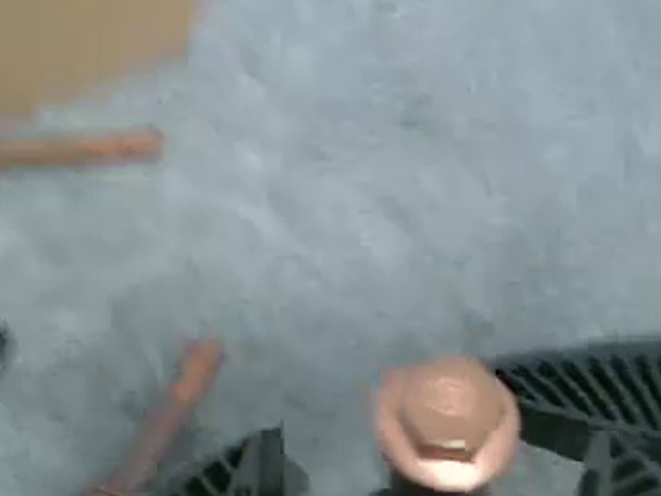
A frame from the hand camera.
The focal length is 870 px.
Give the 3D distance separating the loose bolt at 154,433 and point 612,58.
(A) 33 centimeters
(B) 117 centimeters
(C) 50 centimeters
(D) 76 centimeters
(A) 33 centimeters
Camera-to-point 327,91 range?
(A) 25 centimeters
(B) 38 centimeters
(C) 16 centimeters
(B) 38 centimeters
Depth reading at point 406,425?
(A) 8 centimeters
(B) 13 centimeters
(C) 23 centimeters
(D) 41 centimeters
(B) 13 centimeters
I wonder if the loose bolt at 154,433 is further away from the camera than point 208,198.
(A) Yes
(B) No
(B) No
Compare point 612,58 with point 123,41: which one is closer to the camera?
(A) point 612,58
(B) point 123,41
(B) point 123,41
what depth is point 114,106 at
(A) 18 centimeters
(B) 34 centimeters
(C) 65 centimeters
(B) 34 centimeters
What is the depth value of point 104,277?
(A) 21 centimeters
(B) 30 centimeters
(B) 30 centimeters
